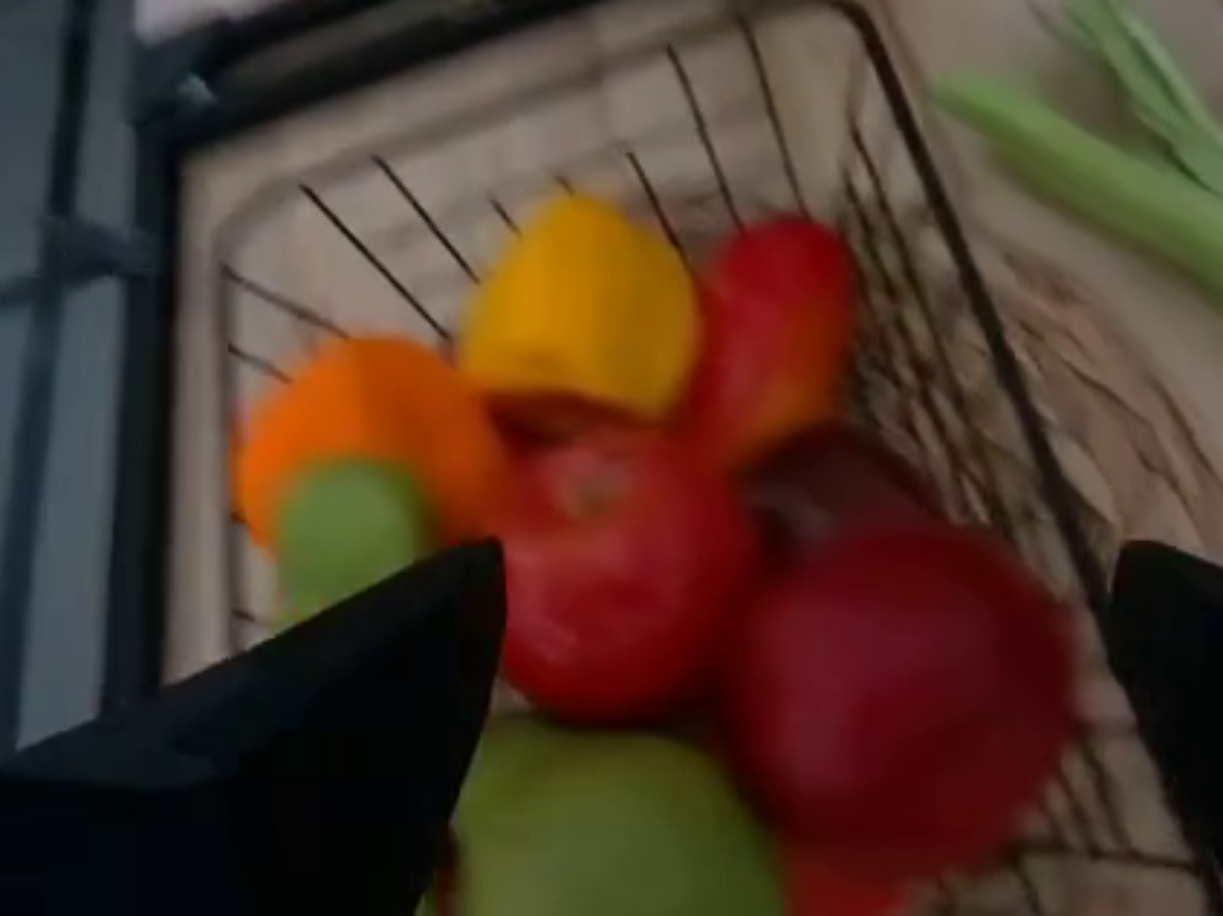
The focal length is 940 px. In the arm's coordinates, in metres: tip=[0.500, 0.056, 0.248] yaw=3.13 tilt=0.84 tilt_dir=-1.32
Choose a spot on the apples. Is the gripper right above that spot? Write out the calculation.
Apples: at (897, 686)
Spot straight below the gripper: (917, 710)
Gap right in the picture ≈ -0.003 m
Gap up in the picture ≈ 0.005 m
Picture right, in the arm's axes = (cos(yaw), sin(yaw)) = (cos(3.13), sin(3.13)) = (-1.000, 0.012)
Picture up, in the arm's axes = (-sin(yaw), cos(yaw)) = (-0.012, -1.000)
Move = gap right * picture right + gap up * picture up = -0.003 * (-1.000, 0.012) + 0.005 * (-0.012, -1.000) = (0.003, -0.005) m
New position = tip + move = (0.500, 0.056) + (0.003, -0.005) = (0.503, 0.051) m
Length of the move = sqrt(0.003^2 + (-0.005)^2) = 0.006 m
Lined up (within 0.02 m)? 0.006 < 0.02, so yes
